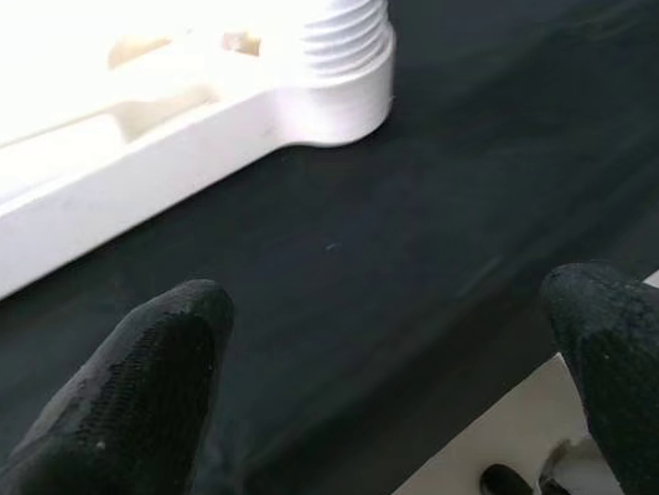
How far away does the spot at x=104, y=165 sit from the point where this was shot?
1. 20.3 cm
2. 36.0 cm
1

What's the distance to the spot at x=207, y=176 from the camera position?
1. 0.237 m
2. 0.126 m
1

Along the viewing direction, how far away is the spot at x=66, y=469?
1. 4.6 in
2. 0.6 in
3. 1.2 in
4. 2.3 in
4

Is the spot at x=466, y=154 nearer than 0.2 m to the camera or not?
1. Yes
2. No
2

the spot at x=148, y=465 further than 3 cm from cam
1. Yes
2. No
1

